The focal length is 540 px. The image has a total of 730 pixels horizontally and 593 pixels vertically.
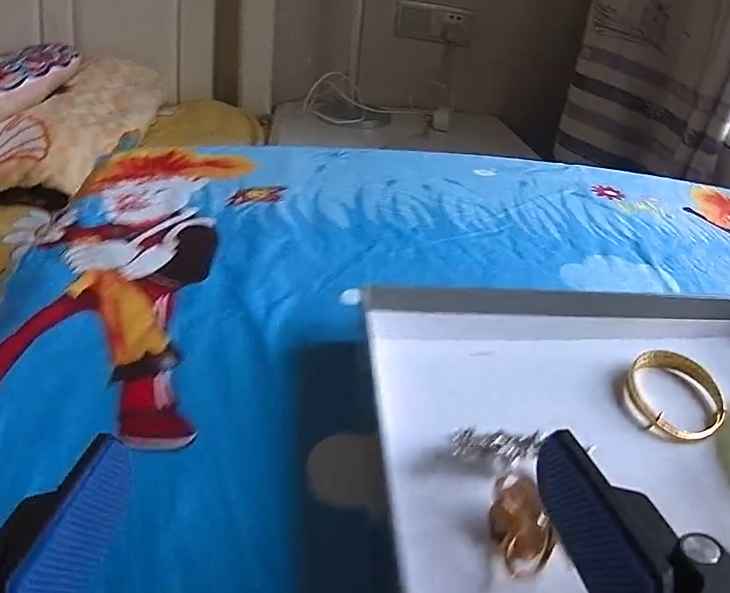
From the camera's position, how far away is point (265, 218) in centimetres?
37.0

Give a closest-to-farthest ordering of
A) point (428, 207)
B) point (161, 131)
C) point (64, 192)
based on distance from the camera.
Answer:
point (428, 207) < point (64, 192) < point (161, 131)

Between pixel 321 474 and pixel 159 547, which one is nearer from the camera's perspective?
pixel 159 547

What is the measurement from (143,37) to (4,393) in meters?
1.02

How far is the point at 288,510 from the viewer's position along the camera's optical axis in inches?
7.57

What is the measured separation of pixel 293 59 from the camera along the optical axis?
1.08 metres

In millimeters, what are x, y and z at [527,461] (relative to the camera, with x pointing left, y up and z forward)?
(-65, -65, 201)

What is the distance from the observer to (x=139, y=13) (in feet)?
3.13

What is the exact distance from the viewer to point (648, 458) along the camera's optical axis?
0.22 metres

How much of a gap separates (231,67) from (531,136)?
28.64 inches

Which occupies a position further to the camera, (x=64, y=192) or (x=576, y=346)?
(x=64, y=192)

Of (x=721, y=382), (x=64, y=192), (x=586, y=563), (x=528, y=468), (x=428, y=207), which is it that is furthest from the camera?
(x=64, y=192)

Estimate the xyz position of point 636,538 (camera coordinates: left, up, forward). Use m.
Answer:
(-0.044, -0.039, 0.073)

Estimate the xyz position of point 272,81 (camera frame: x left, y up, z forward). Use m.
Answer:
(0.196, 0.469, 1.102)

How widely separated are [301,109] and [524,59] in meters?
0.54

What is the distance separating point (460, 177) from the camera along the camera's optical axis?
0.47 metres

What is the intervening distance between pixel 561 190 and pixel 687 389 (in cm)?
25.9

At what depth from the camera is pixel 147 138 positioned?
883 millimetres

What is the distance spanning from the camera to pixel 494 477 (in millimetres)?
209

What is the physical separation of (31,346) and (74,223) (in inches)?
5.11

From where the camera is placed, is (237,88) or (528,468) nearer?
(528,468)

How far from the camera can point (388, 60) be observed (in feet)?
3.65

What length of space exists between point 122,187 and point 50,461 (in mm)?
266
